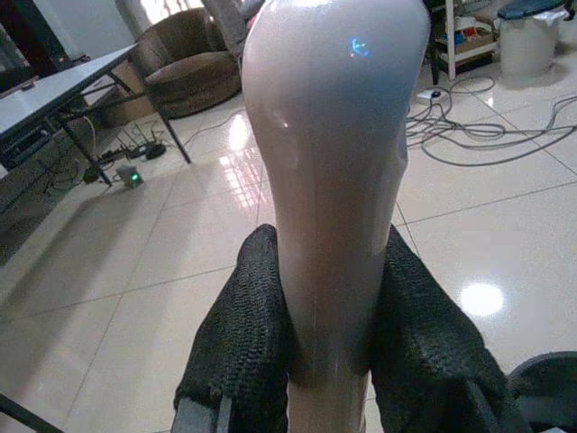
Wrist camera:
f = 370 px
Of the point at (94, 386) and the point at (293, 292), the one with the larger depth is the point at (94, 386).
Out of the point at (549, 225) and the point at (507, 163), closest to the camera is the point at (549, 225).
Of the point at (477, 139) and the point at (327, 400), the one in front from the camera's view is the point at (327, 400).
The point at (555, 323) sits 28 inches from the camera.
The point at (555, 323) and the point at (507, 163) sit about 21 inches from each other.
